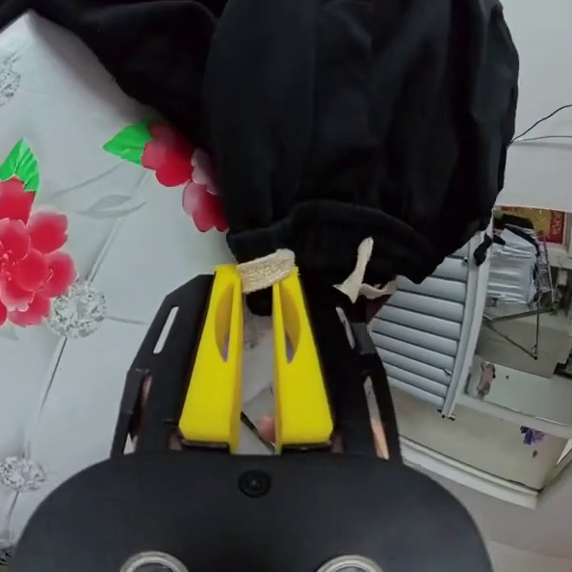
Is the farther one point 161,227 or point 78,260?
point 161,227

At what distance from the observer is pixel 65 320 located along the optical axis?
0.132 m

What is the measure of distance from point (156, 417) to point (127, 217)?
0.459ft

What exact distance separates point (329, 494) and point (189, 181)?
0.633 feet

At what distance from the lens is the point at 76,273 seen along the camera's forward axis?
0.134 metres

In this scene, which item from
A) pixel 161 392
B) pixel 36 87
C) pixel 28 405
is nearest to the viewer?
pixel 161 392

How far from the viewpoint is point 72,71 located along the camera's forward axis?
0.103 m

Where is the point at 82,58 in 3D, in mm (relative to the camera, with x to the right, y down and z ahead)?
(-129, -151, 104)

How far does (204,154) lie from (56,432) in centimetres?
23.2

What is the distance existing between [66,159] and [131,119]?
0.168ft

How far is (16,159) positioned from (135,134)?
80 millimetres

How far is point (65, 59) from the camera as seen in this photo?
0.317 ft

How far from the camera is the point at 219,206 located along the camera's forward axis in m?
0.197

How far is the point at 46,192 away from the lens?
0.372 ft

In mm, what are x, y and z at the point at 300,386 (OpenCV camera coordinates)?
(4, 28, 72)

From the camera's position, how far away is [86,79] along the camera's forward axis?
111 millimetres

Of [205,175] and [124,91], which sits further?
[205,175]

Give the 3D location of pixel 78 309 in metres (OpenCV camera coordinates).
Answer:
(-0.129, 0.016, 0.137)

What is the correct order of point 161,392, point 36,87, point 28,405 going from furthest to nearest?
point 28,405
point 36,87
point 161,392

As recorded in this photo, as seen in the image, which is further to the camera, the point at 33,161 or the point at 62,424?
the point at 62,424

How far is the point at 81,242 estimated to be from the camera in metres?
0.134

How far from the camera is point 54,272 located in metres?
0.124

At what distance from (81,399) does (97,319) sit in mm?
59
